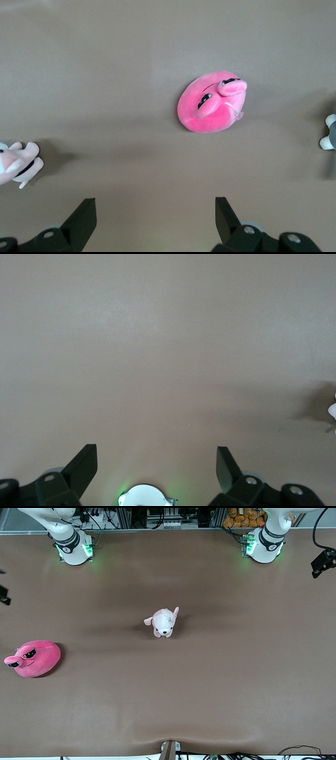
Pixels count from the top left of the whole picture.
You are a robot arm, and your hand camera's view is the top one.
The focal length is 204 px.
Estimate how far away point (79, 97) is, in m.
0.62
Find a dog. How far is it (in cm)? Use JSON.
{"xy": [18, 163], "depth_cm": 52.5}
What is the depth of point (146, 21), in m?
0.58
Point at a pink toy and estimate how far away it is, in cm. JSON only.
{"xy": [210, 103], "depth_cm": 45.1}
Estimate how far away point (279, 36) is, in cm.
59.0
